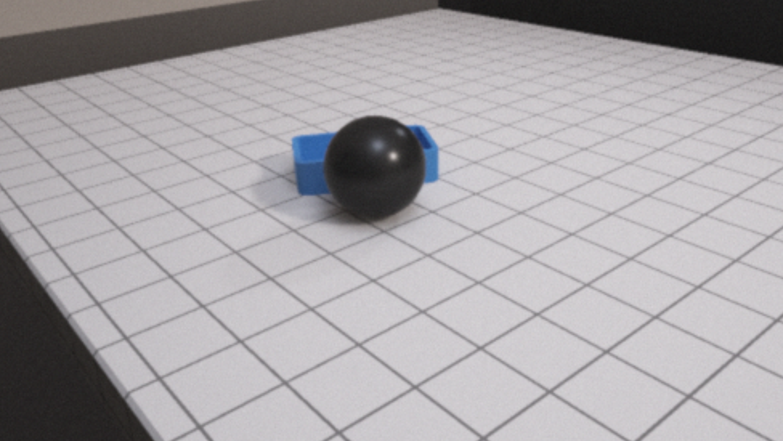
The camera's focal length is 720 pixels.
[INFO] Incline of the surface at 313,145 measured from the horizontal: 89 deg
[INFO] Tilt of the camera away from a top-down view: 63 deg
